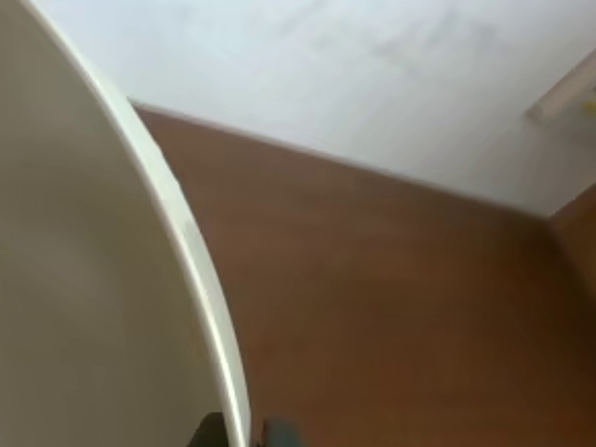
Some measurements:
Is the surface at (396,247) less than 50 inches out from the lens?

yep

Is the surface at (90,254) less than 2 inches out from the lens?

nope

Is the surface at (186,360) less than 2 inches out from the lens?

nope

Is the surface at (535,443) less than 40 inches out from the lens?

yep

